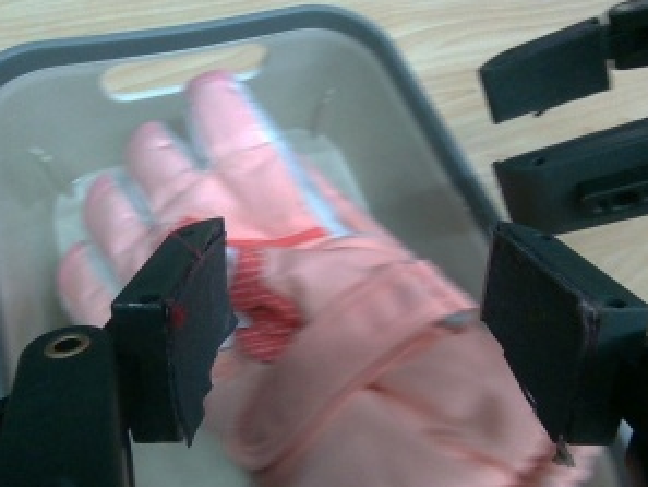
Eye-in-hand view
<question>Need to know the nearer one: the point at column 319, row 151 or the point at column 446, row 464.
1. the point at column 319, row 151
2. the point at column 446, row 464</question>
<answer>2</answer>
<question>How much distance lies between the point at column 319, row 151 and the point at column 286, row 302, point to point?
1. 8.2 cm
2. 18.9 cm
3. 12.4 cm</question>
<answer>2</answer>
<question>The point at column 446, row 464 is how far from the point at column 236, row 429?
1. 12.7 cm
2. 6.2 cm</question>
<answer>2</answer>
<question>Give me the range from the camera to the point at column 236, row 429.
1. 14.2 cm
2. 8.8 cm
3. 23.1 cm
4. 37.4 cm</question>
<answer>1</answer>
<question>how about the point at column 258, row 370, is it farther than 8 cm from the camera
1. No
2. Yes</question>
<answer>2</answer>
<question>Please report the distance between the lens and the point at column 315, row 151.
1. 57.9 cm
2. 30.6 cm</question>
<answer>2</answer>
